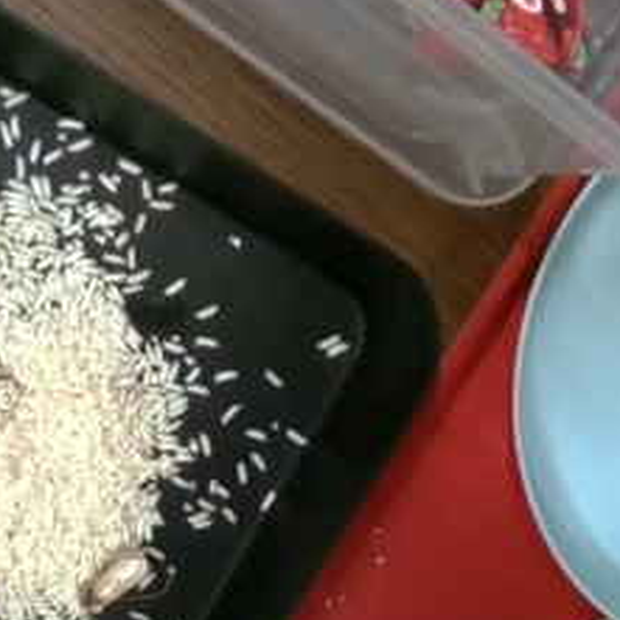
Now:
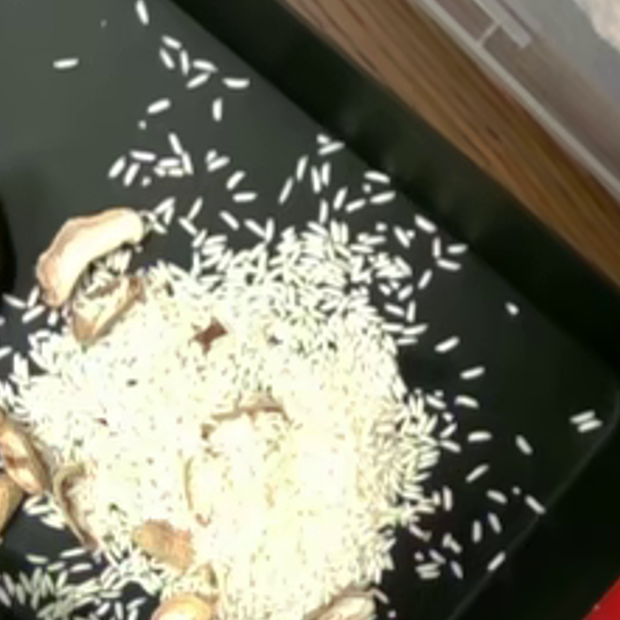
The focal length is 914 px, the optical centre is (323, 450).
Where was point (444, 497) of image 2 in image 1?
[202, 444]
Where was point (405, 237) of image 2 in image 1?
[111, 182]
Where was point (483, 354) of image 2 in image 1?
[215, 292]
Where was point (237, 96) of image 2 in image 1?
out of view
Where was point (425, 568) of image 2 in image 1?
[196, 518]
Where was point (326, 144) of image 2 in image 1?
[10, 96]
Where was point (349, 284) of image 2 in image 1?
[61, 239]
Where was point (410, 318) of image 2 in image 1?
[132, 265]
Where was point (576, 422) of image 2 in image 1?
[323, 347]
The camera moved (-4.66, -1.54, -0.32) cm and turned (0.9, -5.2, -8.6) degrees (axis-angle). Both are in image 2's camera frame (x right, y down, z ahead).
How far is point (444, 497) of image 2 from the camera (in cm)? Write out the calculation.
In image 1: (202, 444)
Lens distortion: small
Without the rotation = (202, 444) rotated by (-0.9, 5.2, 8.6) degrees = (286, 447)
Parallax in x = 286 - 444 = -158 px
Pixels from centre = 286 - 323 = -37 px
Depth = (focal length * move right - pixels from centre * move ahead) / parallax = (914 * (-4.66) - (-37) * (-0.32)) / (-158) = (-4259.24 - 11.84) / (-158) = -4271.08 / (-158) = 27.0 cm
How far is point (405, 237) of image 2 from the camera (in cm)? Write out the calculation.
In image 1: (111, 182)
Lens distortion: small
Without the rotation = (111, 182) rotated by (-0.9, 5.2, 8.6) degrees = (238, 179)
Parallax in x = 238 - 405 = -167 px
Pixels from centre = 238 - 323 = -85 px
Depth = (focal length * move right - pixels from centre * move ahead) / parallax = (914 * (-4.66) - (-85) * (-0.32)) / (-167) = (-4259.24 - 27.2) / (-167) = -4286.44 / (-167) = 25.7 cm
